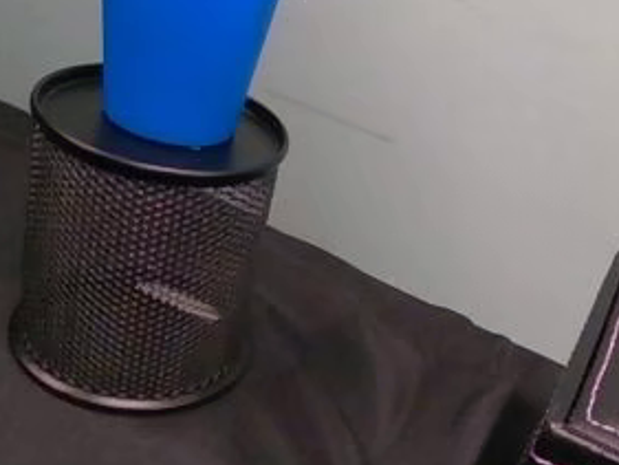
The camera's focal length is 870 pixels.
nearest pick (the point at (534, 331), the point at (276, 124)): The point at (276, 124).
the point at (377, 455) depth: 32.5 centimetres.
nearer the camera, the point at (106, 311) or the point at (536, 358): The point at (106, 311).
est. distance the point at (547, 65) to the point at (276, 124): 38.4 centimetres.
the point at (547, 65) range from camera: 64.6 centimetres.
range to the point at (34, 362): 32.4 centimetres.
